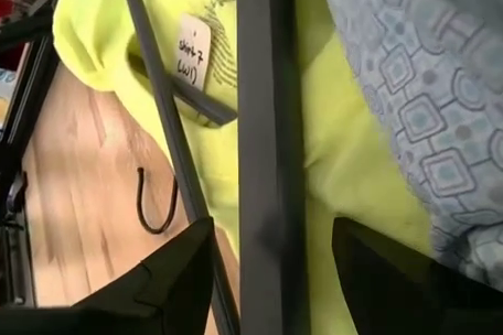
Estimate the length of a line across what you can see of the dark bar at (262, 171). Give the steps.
True span ≈ 2.0 cm
Edges: (239, 172), (302, 171)
Apparent span = √((302 - 239)² + (172 - 171)²) = 63 px
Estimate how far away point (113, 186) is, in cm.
28.9
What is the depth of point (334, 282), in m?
0.113
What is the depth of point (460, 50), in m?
0.067
